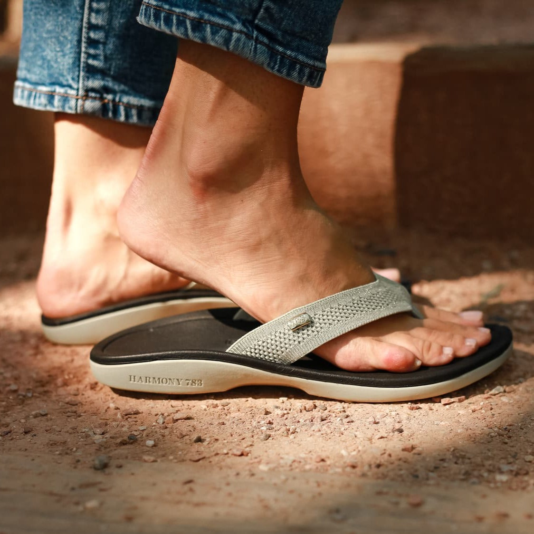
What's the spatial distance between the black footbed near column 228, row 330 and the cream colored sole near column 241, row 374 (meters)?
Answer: My estimate is 0.042 m.
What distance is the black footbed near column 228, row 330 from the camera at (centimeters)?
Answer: Roughly 64.4 cm.
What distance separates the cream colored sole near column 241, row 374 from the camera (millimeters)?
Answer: Roughly 612 mm from the viewpoint.
